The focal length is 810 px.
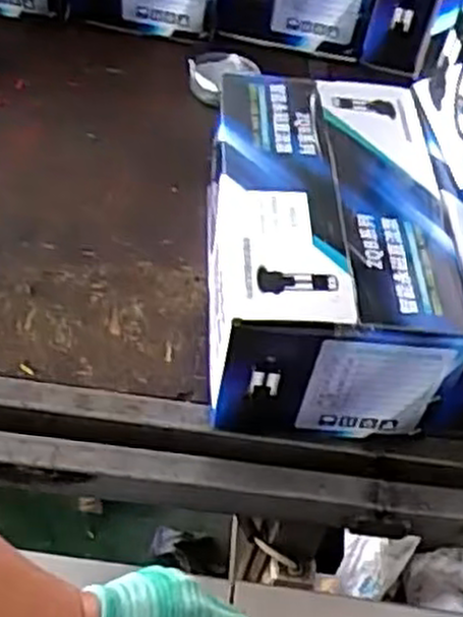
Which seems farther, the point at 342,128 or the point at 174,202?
the point at 174,202

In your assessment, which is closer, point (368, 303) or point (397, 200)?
point (368, 303)

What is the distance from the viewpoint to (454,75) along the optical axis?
902mm

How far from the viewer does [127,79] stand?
1218mm

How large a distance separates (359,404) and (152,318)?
272 mm

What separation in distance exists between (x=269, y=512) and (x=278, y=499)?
29mm

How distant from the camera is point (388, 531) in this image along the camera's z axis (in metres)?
0.828

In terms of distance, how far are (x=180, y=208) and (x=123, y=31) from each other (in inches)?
15.31

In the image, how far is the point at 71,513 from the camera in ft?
5.105

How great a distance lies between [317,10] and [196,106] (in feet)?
0.806

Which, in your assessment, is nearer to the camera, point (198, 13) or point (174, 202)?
point (174, 202)

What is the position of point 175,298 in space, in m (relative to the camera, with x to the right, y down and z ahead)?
(-0.066, -0.011, 0.956)

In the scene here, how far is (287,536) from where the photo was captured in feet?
2.883

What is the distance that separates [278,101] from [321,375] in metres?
0.338

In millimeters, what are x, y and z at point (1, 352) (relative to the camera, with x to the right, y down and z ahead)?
(-249, 48, 875)

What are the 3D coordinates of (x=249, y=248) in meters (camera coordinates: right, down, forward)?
(0.018, -0.057, 0.785)

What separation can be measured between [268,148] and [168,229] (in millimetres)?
182

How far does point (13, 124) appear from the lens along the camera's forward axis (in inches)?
44.22

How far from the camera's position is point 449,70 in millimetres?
906

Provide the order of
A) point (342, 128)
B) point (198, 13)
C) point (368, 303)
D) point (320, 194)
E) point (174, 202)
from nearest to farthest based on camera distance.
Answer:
1. point (368, 303)
2. point (320, 194)
3. point (342, 128)
4. point (174, 202)
5. point (198, 13)

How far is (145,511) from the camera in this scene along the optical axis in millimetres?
1521

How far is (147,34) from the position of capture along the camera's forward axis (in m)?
1.285

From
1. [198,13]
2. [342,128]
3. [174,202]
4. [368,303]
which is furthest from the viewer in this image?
[198,13]
